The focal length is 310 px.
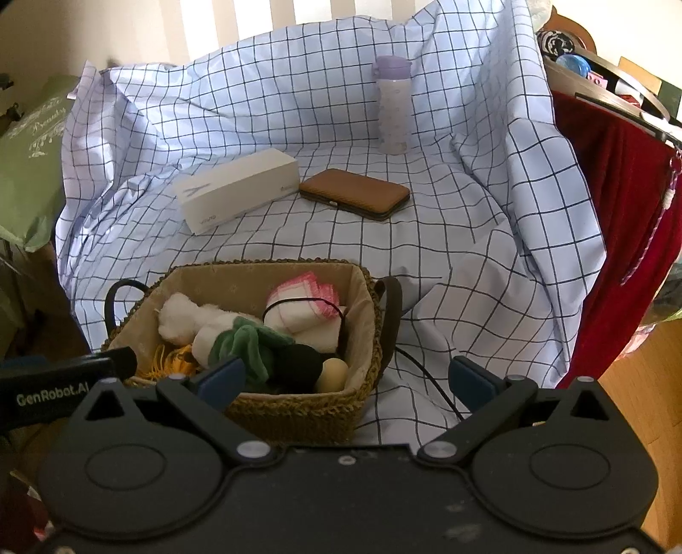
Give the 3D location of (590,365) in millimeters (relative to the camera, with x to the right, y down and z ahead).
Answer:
(386, 135, 390)

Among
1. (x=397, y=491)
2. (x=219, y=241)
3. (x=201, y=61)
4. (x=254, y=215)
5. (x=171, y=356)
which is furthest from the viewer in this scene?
(x=201, y=61)

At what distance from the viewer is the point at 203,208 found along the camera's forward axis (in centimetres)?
39.3

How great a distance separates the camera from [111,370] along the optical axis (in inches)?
4.43

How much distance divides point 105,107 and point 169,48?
0.665 feet

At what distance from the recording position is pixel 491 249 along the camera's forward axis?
1.033 feet

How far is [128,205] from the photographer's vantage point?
1.583 ft

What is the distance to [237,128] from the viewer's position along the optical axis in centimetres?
57.7

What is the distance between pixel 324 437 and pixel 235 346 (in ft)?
0.305

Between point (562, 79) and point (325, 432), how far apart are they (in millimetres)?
526

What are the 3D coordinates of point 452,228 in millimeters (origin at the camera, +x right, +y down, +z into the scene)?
(125, -63, 371)

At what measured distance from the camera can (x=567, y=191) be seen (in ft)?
0.925

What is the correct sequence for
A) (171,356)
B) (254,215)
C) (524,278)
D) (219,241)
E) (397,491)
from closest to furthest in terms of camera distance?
(397,491) → (171,356) → (524,278) → (219,241) → (254,215)

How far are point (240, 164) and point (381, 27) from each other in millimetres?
392

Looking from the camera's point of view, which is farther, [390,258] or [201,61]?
[201,61]

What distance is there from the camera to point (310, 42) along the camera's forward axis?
0.493 m

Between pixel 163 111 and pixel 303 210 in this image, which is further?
pixel 163 111

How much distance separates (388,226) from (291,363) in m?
0.215

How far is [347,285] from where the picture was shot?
33.2 centimetres

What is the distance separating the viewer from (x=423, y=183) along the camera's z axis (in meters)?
0.464

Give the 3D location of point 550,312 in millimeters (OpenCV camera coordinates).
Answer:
(229, 36, 309)

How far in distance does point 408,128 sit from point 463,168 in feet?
0.420

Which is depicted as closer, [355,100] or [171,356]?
[171,356]
